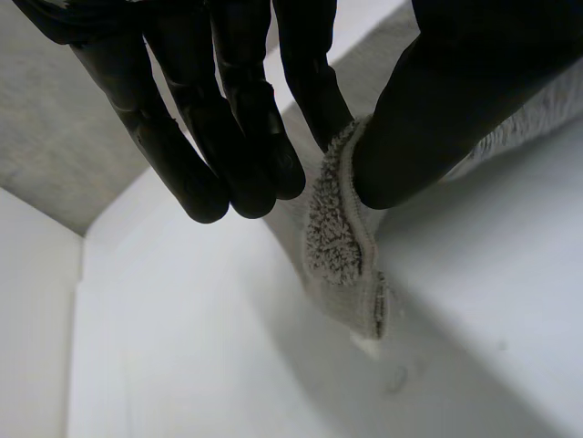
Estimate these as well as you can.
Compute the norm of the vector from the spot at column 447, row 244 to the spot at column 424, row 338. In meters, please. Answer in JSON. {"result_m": 0.058}
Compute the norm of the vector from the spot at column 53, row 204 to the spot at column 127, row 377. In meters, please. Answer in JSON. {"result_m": 0.421}
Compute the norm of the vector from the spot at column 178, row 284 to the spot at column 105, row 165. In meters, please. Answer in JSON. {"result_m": 0.371}
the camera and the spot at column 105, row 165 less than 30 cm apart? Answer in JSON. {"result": false}
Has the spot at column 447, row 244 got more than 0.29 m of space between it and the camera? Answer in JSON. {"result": false}
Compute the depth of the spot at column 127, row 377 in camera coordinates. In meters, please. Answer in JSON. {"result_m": 0.313}
